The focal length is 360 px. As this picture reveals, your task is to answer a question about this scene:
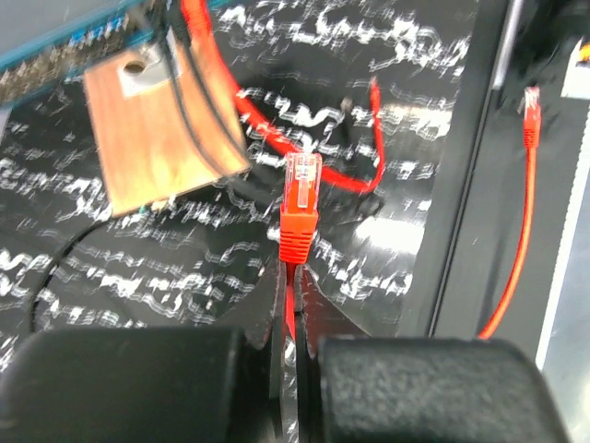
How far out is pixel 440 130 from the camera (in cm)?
48.2

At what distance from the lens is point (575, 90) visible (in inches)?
17.85

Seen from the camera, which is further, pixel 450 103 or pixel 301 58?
pixel 301 58

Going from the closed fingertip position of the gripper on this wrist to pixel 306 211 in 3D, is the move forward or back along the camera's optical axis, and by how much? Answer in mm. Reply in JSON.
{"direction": "back", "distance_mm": 23}

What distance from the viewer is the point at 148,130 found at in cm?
54.3

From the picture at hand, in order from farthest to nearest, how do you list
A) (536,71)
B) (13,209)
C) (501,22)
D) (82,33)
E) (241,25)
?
1. (13,209)
2. (241,25)
3. (501,22)
4. (536,71)
5. (82,33)

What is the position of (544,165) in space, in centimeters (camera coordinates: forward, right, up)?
(45.1, 31.5, 7.5)

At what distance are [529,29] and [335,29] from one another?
0.821ft

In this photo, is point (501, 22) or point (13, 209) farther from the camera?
point (13, 209)

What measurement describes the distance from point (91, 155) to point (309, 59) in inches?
14.70

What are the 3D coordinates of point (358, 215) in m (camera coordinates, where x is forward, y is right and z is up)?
(0.489, 0.084, 0.013)

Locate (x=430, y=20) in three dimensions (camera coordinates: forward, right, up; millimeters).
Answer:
(499, 189, 286)

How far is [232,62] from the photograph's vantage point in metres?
0.545

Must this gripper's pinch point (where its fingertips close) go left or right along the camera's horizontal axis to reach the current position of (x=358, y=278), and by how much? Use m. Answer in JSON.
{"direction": "right", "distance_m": 0.084}

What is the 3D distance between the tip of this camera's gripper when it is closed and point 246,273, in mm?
367

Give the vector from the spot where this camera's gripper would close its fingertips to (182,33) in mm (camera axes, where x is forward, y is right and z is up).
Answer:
(84, -73, 144)

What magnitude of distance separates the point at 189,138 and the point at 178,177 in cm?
6.0

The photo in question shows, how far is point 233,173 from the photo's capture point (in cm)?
51.8

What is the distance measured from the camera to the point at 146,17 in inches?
9.48

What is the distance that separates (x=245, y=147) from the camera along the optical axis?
52.8 cm

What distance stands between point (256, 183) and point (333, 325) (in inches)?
17.55

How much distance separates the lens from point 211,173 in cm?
52.1

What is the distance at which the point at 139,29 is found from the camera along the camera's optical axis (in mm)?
257

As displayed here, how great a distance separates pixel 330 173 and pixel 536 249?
27.7 cm

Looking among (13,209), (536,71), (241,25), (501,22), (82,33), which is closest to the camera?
(82,33)

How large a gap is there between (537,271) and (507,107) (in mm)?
213

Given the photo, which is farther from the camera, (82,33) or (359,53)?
(359,53)
